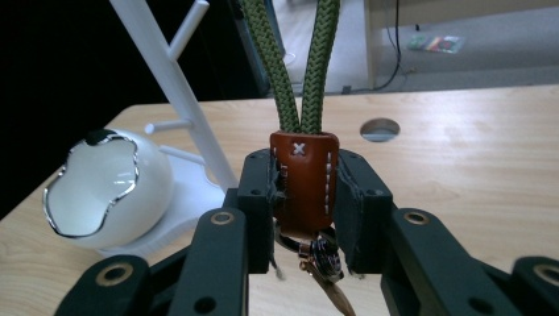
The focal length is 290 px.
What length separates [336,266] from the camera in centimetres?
9.3

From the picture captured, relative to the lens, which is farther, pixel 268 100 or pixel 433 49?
pixel 433 49

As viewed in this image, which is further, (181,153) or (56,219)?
(56,219)

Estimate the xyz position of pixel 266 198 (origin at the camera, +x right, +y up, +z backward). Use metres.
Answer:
(-0.003, -0.011, -0.074)

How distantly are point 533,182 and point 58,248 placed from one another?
546mm

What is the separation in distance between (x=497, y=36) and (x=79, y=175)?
208.5cm

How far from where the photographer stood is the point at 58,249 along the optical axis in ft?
1.217

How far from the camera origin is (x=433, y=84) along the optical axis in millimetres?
1454

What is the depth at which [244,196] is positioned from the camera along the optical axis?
0.075 m

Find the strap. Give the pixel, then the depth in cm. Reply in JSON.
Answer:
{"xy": [315, 71], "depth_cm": 9.4}

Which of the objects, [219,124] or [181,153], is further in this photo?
[219,124]

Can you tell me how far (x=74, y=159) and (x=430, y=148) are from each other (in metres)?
0.416

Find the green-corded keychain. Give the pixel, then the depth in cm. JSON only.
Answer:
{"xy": [303, 178], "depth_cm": 9.3}

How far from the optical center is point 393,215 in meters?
0.073

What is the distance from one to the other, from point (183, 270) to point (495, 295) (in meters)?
0.056

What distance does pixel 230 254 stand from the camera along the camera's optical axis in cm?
5.8

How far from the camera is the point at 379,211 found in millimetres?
75

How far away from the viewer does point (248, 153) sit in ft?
1.349

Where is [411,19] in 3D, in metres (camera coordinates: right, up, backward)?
(0.582, 0.607, -1.244)
